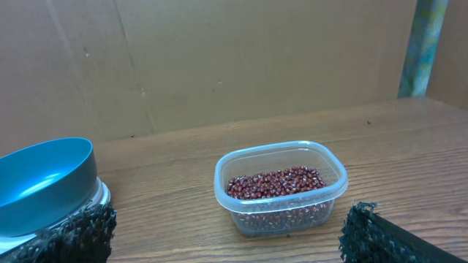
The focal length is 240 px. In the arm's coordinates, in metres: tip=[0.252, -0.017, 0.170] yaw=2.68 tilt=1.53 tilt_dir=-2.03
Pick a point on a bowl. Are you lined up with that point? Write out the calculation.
Bowl: at (47, 171)
Where the gripper would land, going straight down: below the picture
Error right in the picture ~ -0.333 m
Error up in the picture ~ 0.252 m
Picture right, in the arm's axes = (cos(yaw), sin(yaw)) = (cos(2.68), sin(2.68)) = (-0.895, 0.445)
Picture up, in the arm's axes = (-sin(yaw), cos(yaw)) = (-0.445, -0.895)
Move = error right * picture right + error up * picture up = -0.333 * (-0.895, 0.445) + 0.252 * (-0.445, -0.895) = (0.186, -0.374) m
Goal = tip + move = (0.252, -0.017) + (0.186, -0.374) = (0.438, -0.391) m
Distance to move = sqrt(0.186**2 + (-0.374)**2) = 0.418 m
Lined up (within 0.02 m)? 0.418 >= 0.02, so no
